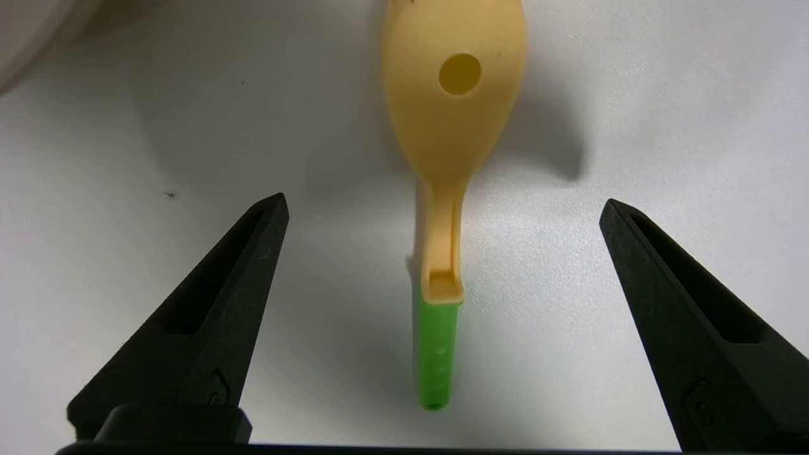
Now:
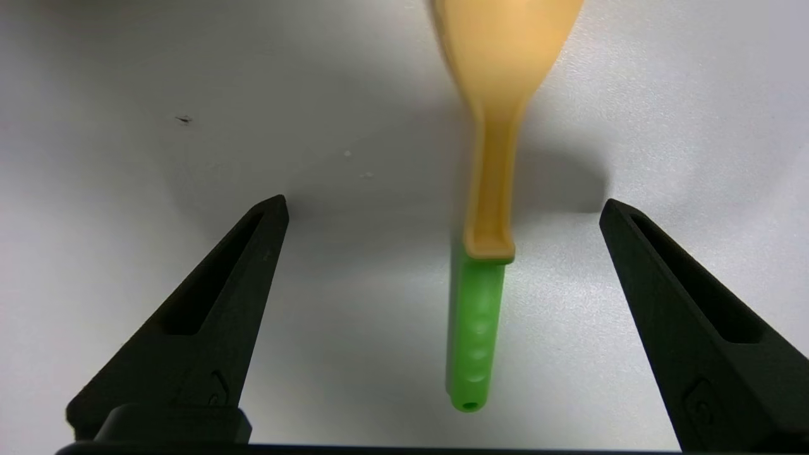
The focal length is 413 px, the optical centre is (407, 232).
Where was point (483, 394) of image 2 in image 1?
[446, 396]
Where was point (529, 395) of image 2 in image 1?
[485, 395]
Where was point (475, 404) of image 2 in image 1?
[439, 405]
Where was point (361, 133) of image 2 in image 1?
[332, 207]
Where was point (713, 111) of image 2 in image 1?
[617, 179]
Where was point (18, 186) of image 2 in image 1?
[60, 256]
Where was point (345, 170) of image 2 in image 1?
[321, 235]
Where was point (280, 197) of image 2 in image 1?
on the gripper
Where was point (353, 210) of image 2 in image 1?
[330, 263]
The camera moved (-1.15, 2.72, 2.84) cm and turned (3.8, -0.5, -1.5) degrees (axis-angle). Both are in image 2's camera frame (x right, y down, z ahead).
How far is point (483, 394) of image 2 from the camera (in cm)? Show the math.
Same point in image 1: (446, 396)
Lens distortion: small
Without the rotation = (446, 396) rotated by (-3.8, 0.5, 1.5) degrees = (446, 430)
Disparity in x = 446 - 483 = -37 px
Pixels from centre = 446 - 407 = 39 px
Depth = (focal length * move right - pixels from centre * move ahead) / disparity = (413 * (-1.15) - 39 * 2.84) / (-37) = (-474.95 - 110.76) / (-37) = -585.71 / (-37) = 15.8 cm
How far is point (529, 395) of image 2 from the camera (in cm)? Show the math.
Same point in image 1: (485, 395)
Lens distortion: small
Without the rotation = (485, 395) rotated by (-3.8, 0.5, 1.5) degrees = (486, 430)
Disparity in x = 486 - 529 = -43 px
Pixels from centre = 486 - 407 = 79 px
Depth = (focal length * move right - pixels from centre * move ahead) / disparity = (413 * (-1.15) - 79 * 2.84) / (-43) = (-474.95 - 224.36) / (-43) = -699.31 / (-43) = 16.3 cm
